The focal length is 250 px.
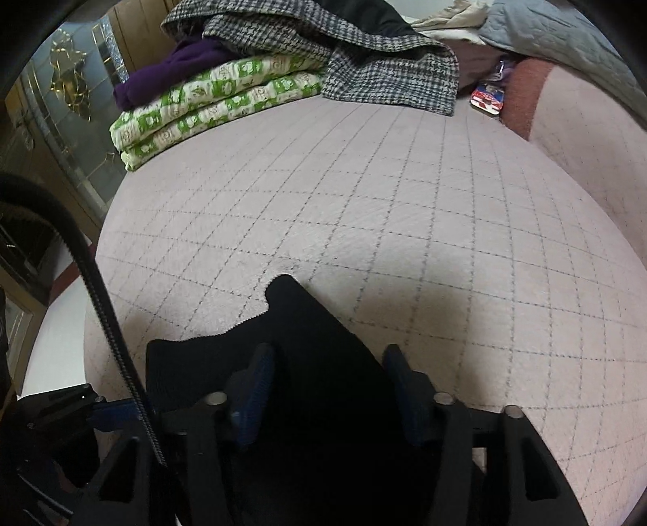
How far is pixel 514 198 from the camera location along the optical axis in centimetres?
13.1

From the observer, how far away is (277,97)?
349 millimetres

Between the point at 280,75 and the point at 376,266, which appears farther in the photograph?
the point at 280,75

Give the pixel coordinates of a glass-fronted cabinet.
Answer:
[60,121]

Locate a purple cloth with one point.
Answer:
(170, 73)

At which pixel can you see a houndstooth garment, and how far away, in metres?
(384, 73), 0.289 metres

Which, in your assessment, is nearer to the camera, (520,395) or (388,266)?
(520,395)

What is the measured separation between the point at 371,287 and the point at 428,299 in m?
0.03

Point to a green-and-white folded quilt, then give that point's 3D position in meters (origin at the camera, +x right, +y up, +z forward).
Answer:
[211,109], at (-0.203, 0.314, 0.332)

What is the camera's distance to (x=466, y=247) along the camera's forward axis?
0.378 ft

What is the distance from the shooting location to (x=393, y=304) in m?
0.10

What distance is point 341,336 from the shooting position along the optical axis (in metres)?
0.10

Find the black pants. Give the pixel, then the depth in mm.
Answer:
(316, 336), 101 mm

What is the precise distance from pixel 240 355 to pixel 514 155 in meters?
0.28

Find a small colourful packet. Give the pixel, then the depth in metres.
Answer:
(487,99), 0.273 metres

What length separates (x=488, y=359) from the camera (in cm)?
8.4

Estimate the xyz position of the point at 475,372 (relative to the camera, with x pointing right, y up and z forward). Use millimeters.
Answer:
(60, -35, 82)

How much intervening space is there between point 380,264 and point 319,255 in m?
0.03

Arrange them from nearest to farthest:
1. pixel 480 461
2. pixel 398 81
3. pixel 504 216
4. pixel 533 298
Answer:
1. pixel 480 461
2. pixel 533 298
3. pixel 504 216
4. pixel 398 81

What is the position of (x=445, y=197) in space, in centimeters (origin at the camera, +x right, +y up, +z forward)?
(7.5, 5.5, 13.8)

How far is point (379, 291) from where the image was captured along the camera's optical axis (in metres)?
0.11

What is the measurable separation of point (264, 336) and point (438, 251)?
3.62 inches

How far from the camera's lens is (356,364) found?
93mm
